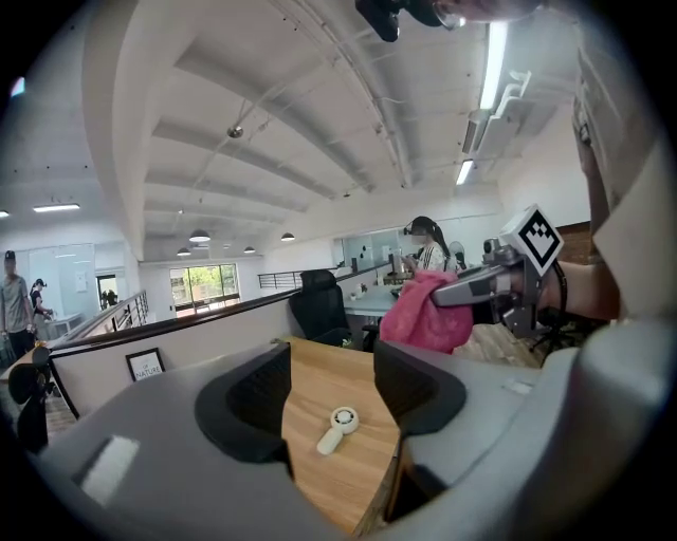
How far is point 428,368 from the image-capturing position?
0.172ft

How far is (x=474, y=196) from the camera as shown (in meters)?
3.722

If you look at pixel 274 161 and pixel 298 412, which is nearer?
pixel 298 412

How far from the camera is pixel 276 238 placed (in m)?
6.785

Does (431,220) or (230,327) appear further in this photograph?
(431,220)

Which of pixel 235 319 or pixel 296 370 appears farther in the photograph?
pixel 235 319

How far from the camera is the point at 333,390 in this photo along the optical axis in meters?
0.490

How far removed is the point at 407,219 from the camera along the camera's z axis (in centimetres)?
475.6

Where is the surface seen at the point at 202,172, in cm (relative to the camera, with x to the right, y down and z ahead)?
(-302.3, -221.6, 269.7)

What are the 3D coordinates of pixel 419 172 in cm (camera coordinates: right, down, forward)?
(248.6, -283.2, 393.8)

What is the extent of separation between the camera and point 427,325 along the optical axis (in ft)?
0.590

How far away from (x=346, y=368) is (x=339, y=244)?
553.6cm

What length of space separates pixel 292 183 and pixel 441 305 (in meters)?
5.103

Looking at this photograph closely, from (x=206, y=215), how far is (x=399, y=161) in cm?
583.9

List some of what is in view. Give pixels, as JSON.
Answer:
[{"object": "small white hand fan", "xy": [335, 428]}]

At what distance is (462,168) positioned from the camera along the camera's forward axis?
2.537 meters

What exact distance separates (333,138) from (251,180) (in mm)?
2484

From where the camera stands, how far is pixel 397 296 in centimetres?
149.9
